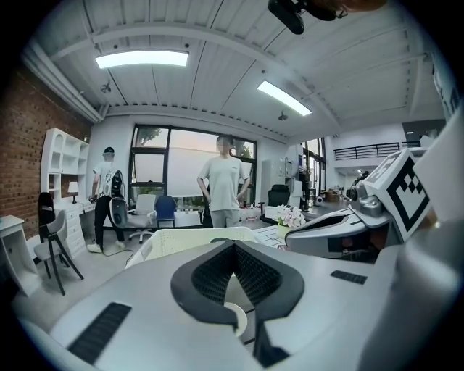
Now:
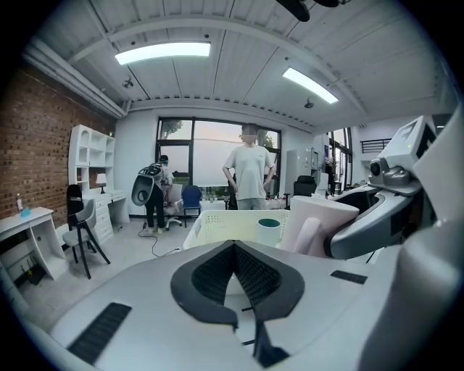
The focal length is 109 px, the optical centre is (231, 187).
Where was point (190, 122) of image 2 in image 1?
[166, 130]
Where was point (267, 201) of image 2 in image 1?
[244, 210]
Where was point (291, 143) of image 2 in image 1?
[266, 153]
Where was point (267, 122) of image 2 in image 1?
[242, 133]
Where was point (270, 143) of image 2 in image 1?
[247, 152]
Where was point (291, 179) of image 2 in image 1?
[265, 188]
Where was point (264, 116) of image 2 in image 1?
[240, 127]
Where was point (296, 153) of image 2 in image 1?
[271, 163]
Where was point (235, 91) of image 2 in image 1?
[213, 102]
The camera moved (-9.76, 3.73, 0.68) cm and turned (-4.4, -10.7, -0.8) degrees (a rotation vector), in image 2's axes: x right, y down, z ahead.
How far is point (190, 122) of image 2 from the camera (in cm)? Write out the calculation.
In image 1: (166, 130)
Lens distortion: too large to triangulate
Estimated depth: about 252.5 cm
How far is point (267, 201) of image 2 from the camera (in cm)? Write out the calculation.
In image 1: (244, 210)
Lens distortion: small
Corrected for the turn = (244, 210) rotated by (4.4, 10.7, 0.8) degrees = (265, 202)
Shift in x = 265 - 267 = -2 px, too small to triangulate
Estimated depth: about 275.0 cm
